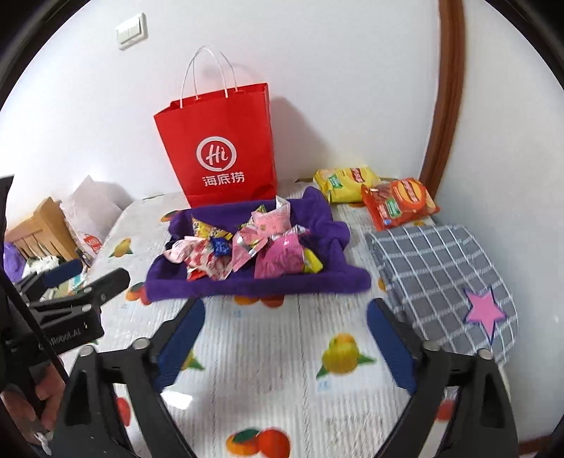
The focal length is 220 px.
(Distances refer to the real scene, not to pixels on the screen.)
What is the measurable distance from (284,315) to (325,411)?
0.524 feet

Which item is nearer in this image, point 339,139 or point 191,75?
point 191,75

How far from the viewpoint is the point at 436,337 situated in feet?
0.77

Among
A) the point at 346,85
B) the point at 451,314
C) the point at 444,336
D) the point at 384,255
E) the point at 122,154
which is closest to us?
the point at 444,336

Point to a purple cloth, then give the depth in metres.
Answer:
[247, 285], 0.331 metres

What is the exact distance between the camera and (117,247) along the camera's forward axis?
0.45m

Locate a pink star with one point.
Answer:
(485, 313)

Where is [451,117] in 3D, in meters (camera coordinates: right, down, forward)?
(0.454, -0.342, 0.396)

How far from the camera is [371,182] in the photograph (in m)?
0.50

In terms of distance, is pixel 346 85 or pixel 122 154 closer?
pixel 346 85

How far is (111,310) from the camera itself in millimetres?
320

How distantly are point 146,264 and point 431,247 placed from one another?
601 millimetres

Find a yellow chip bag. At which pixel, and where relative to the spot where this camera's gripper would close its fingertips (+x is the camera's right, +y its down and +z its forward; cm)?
(344, 181), offset (13.6, -17.7, 36.4)

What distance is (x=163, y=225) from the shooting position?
1.629ft

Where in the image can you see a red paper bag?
[219,148]

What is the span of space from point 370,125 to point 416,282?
1.369ft

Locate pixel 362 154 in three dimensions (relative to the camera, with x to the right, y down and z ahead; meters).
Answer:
(0.213, -0.244, 0.553)

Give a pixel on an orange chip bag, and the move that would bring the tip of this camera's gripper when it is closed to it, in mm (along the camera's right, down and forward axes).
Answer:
[400, 203], offset (252, -120, 302)

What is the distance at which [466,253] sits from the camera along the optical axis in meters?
0.34

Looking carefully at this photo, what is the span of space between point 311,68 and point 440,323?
22.25 inches

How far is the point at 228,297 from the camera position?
0.34m

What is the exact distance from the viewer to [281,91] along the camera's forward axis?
0.42 metres
